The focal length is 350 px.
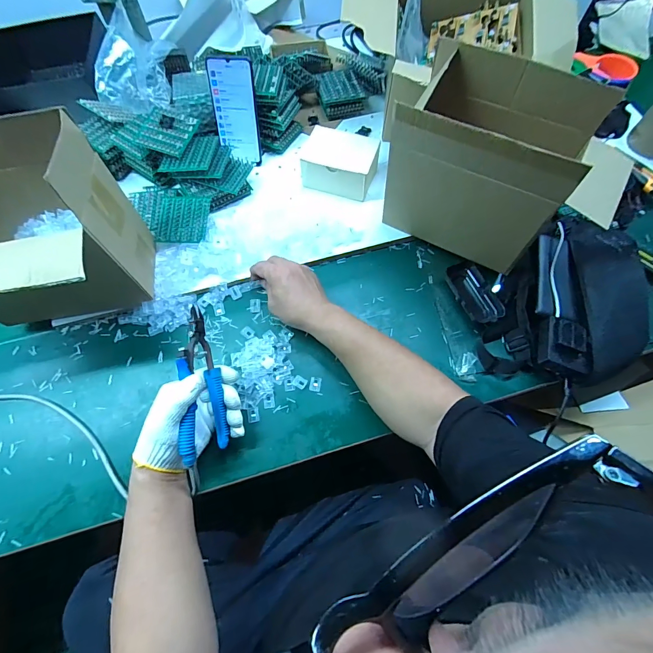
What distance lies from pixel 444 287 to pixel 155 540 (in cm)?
52.1

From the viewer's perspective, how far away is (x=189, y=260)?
55.3 cm

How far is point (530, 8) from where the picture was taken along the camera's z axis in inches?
21.70

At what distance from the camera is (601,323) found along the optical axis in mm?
496

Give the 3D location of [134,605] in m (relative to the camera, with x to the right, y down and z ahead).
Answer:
(-0.191, 0.278, 0.349)

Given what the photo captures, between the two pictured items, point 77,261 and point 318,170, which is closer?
point 77,261

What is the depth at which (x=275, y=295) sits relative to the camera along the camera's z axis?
0.503 m

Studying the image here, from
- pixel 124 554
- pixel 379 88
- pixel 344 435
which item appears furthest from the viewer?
pixel 379 88

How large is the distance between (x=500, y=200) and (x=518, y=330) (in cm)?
19.2

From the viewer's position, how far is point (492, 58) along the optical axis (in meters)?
0.437

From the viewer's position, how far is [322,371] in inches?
20.70

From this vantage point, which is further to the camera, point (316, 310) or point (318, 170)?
point (318, 170)

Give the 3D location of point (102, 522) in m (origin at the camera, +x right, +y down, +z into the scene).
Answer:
(-0.285, 0.249, 0.445)

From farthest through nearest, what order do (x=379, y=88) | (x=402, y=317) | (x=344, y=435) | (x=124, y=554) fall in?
(x=379, y=88), (x=402, y=317), (x=344, y=435), (x=124, y=554)

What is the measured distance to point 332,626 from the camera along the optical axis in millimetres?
69

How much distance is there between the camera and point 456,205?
1.684ft

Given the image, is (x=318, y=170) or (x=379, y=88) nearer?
(x=318, y=170)

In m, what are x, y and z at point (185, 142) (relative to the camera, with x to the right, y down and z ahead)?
(-0.236, -0.308, 0.587)

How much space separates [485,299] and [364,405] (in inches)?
10.12

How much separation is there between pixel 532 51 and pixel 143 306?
721mm

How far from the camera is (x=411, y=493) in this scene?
0.576 meters

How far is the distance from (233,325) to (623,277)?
0.594 m

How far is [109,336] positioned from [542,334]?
2.145ft
